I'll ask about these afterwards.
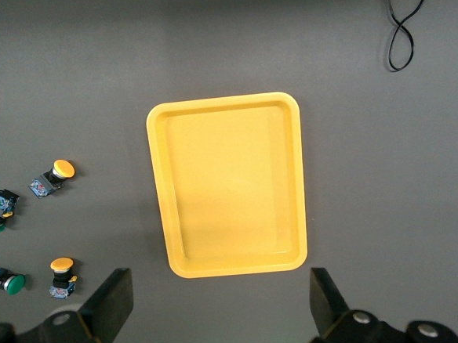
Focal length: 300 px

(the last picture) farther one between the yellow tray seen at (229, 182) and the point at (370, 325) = yellow tray seen at (229, 182)
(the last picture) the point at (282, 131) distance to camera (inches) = 21.5
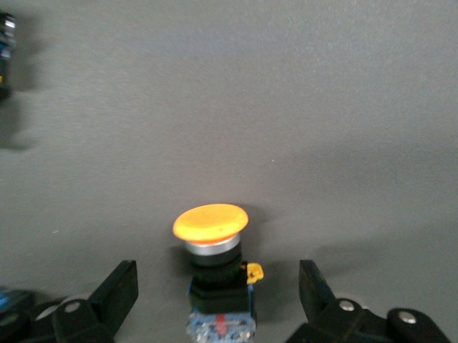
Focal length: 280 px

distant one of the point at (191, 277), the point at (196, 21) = point at (191, 277)
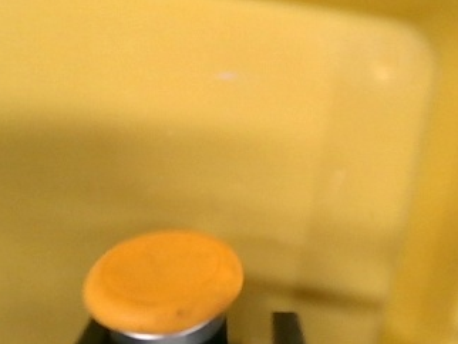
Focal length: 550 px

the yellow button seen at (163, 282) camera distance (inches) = 5.4
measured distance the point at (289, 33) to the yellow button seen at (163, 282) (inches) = 3.2
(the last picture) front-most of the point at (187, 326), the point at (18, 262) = point at (187, 326)
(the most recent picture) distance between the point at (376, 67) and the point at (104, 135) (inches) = 3.3
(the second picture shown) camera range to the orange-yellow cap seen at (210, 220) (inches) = 5.6
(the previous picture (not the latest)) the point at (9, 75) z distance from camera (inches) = 6.1
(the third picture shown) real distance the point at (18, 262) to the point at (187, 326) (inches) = 3.0
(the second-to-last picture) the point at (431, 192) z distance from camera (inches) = 6.2
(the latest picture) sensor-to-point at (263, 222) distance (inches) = 6.9
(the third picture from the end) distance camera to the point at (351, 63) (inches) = 20.4
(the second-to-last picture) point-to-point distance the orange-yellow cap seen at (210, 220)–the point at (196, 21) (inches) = 4.2
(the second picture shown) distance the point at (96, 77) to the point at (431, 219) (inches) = 8.2
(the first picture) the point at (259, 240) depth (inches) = 23.4
